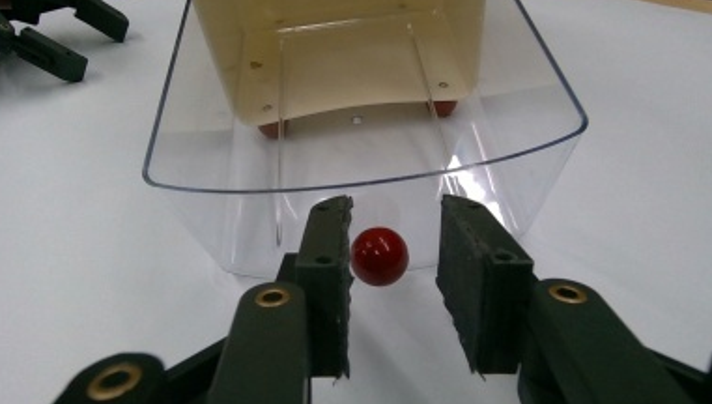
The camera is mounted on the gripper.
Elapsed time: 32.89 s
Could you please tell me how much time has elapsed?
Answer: The elapsed time is 32.89 s.
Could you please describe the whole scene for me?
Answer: Two dark gripper jaws reach in from the bottom of the view, with a shiny red sphere between them. Beyond them, a clear plastic container with a cream-coloured piece inside rests on a white surface. Part of another dark device is visible in the top left corner.
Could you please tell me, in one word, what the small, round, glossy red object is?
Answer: Ball
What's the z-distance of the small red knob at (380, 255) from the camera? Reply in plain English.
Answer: 0.102 metres from the camera.
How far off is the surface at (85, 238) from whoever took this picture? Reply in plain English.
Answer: It's 0.185 metres away.
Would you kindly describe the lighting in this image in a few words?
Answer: Fairly even, slightly dim indoor light
